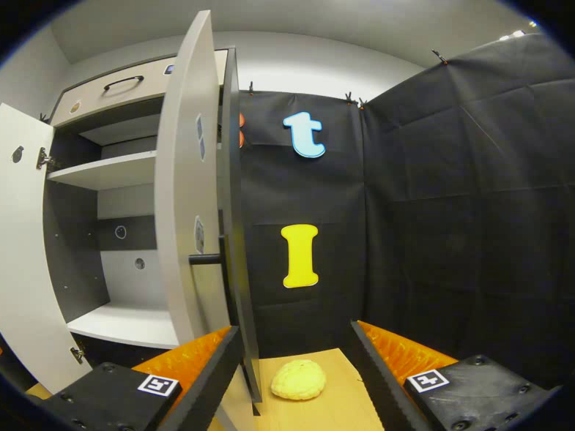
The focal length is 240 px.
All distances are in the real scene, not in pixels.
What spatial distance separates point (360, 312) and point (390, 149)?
92.3 centimetres

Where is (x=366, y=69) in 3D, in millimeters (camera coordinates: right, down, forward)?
(582, -1244, 1349)

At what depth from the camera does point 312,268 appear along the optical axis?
3.436 ft

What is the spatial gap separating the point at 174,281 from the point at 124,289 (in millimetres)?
704

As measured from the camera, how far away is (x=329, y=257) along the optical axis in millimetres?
1064

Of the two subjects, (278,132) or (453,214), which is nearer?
(453,214)

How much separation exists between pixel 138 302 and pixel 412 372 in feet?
2.741

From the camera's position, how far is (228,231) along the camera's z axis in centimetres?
38.7

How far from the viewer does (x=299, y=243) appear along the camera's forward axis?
1.040 metres

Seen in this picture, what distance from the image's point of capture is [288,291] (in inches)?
40.21

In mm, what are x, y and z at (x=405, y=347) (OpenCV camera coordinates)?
(59, 75, 89)

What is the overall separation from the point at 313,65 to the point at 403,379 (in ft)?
5.481

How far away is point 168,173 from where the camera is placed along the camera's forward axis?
15.7 cm

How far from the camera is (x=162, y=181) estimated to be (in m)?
0.156

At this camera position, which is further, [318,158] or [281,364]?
[318,158]

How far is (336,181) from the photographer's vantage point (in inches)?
42.69

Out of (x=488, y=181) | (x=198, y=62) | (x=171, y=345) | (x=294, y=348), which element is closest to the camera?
(x=198, y=62)

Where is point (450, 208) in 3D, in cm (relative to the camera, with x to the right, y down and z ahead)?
(56.8, -3.1, 67.6)

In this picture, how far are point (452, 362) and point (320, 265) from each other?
1012mm

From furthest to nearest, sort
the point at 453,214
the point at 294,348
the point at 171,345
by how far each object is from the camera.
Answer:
the point at 294,348
the point at 453,214
the point at 171,345

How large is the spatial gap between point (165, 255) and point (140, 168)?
0.451 meters

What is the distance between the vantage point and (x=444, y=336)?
628 millimetres
